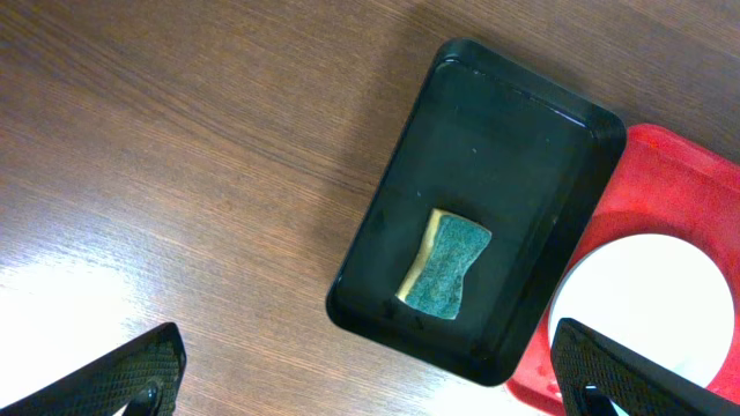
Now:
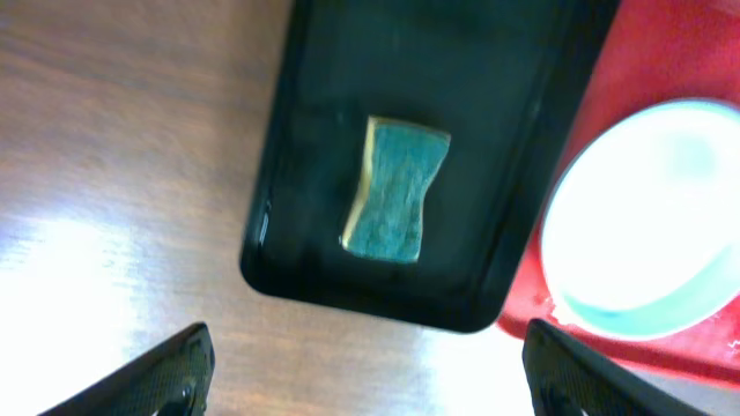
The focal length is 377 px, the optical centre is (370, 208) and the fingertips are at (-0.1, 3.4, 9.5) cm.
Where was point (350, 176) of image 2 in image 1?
[413, 248]
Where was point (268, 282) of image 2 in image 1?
[339, 318]
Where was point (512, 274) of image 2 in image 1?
[525, 345]
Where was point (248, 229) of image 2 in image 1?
[338, 274]
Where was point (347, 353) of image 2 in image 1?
[380, 391]
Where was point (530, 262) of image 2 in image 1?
[538, 339]
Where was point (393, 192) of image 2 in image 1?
[446, 265]
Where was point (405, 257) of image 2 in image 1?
[446, 316]
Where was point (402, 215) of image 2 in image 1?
[449, 284]
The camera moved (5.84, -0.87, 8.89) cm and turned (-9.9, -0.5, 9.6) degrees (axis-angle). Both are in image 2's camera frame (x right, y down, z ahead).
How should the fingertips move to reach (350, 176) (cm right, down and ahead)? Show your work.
Same point in image 1: (413, 248)
Lens distortion: small
Without the rotation = (413, 248) rotated by (9.9, 0.5, -9.6) degrees = (417, 175)
Disparity in x = 417 - 350 = 67 px
Pixels from centre = 417 - 370 = 47 px
Depth = (focal length × move right - pixels from centre × move ahead) / disparity = (377 × 5.84 - 47 × 8.89) / 67 = (2201.68 - 417.83) / 67 = 1783.85 / 67 = 26.6 cm
Right of the camera = (x - centre x) × depth / focal length = (350 - 370) × 26.6 / 377 = -1.4 cm
Down from the camera = (y - centre y) × depth / focal length = (176 - 208) × 26.6 / 377 = -2.3 cm
From the fingertips = (right, down, depth) - fingertips = (-1.4, -2.3, 26.6) - (-0.1, 3.4, 9.5) = (-1.3, -5.7, 17.1) cm
Would closing now pinch that exact spot? no
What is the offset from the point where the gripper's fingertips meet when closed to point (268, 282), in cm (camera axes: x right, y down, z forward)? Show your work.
Same point in image 1: (339, 318)
Lens distortion: small
Without the rotation = (339, 318) rotated by (9.9, 0.5, -9.6) degrees = (356, 253)
Disparity in x = 356 - 268 = 88 px
Pixels from centre = 356 - 370 = -14 px
Depth = (focal length × move right - pixels from centre × move ahead) / disparity = (377 × 5.84 - (-14) × 8.89) / 88 = (2201.68 - (-124.46)) / 88 = 2326.14 / 88 = 26.4 cm
Right of the camera = (x - centre x) × depth / focal length = (268 - 370) × 26.4 / 377 = -7.1 cm
Down from the camera = (y - centre y) × depth / focal length = (282 - 208) × 26.4 / 377 = 5.2 cm
From the fingertips = (right, down, depth) - fingertips = (-7.1, 5.2, 26.4) - (-0.1, 3.4, 9.5) = (-7.0, 1.8, 16.9) cm
Would closing now pinch that exact spot? no
